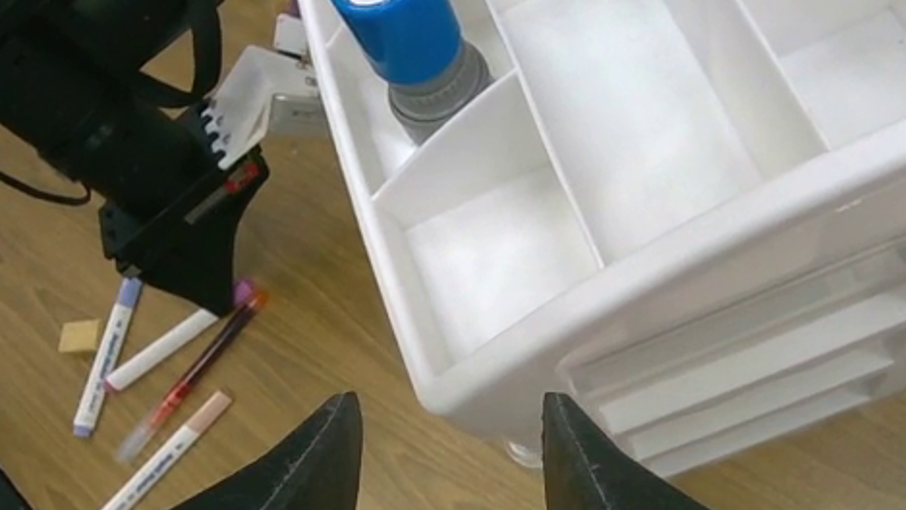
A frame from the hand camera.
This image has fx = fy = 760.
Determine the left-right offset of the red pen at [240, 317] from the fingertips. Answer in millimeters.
left: 149

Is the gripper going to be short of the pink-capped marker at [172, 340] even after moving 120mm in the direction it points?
Yes

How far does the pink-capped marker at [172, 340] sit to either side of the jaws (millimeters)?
left: 198

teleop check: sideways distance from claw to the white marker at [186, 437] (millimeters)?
left: 178

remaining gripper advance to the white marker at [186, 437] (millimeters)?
167

